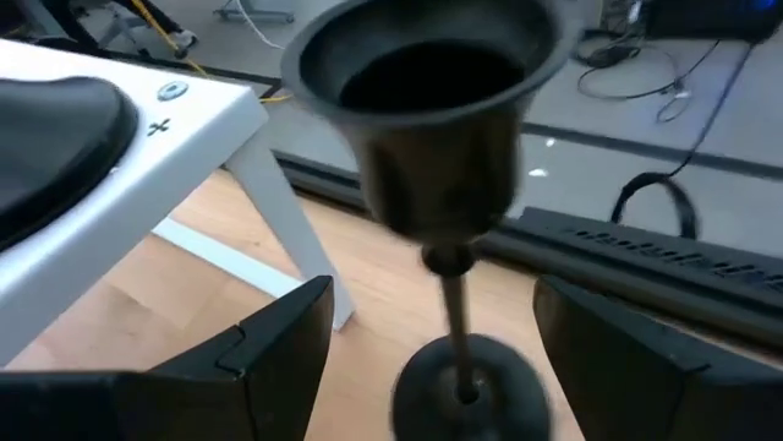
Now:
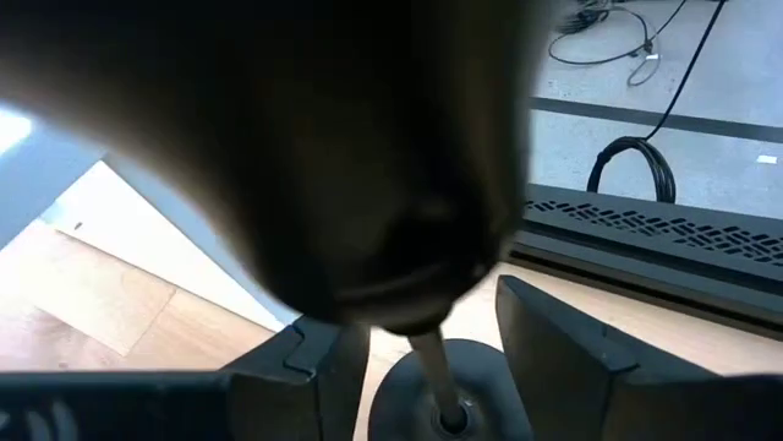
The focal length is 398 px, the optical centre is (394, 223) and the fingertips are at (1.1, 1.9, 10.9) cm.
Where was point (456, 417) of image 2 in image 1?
[470, 391]
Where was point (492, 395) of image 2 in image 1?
[502, 382]
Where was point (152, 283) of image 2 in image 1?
[212, 272]
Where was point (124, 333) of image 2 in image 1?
[182, 311]
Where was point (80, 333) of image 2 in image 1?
[146, 309]
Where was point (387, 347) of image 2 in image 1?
[410, 337]
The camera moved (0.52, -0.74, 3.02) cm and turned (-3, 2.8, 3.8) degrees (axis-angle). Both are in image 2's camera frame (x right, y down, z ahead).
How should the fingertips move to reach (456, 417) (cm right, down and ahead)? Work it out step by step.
Same point in image 1: (470, 391)
Lens distortion: small
Without the rotation = (470, 391) rotated by (3, -2.8, -3.8) degrees = (459, 361)
Parallax in y = 361 - 417 = -56 px
Pixels from centre = 361 - 223 = 138 px
Depth = (focal length * move down - pixels from centre * move ahead) / parallax = (398 * (-0.74) - 138 * 3.02) / (-56) = (-294.52 - 416.76) / (-56) = -711.28 / (-56) = 12.7 cm
Right of the camera = (x - centre x) * depth / focal length = (456 - 394) * 12.7 / 398 = 2.0 cm
Down from the camera = (y - centre y) * depth / focal length = (417 - 223) * 12.7 / 398 = 6.2 cm
From the fingertips = (right, down, depth) - fingertips = (2.0, 6.2, 12.7) - (1.1, 1.9, 10.9) = (0.9, 4.3, 1.8) cm
Would closing now pinch that exact spot? no
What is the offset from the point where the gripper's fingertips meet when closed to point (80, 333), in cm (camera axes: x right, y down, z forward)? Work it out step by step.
Same point in image 1: (146, 309)
Lens distortion: small
Without the rotation = (146, 309) rotated by (3, -2.8, -3.8) degrees = (127, 307)
Parallax in x = 127 - 80 = 47 px
Pixels from centre = 127 - 394 = -267 px
Depth = (focal length * move right - pixels from centre * move ahead) / parallax = (398 * 0.52 - (-267) * 3.02) / 47 = (206.96 - (-806.34)) / 47 = 1013.3 / 47 = 21.6 cm
Right of the camera ~ -17.4 cm
Down from the camera ~ 6.1 cm
From the fingertips = (right, down, depth) - fingertips = (-17.4, 6.1, 21.6) - (1.1, 1.9, 10.9) = (-18.5, 4.2, 10.7) cm
Would closing now pinch that exact spot? no
